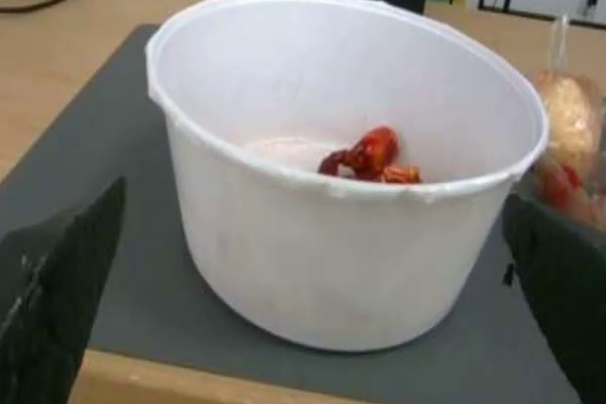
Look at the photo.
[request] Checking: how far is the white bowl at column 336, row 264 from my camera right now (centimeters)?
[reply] roughly 24.1 centimeters
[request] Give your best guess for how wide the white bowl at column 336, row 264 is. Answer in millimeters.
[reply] roughly 200 millimeters
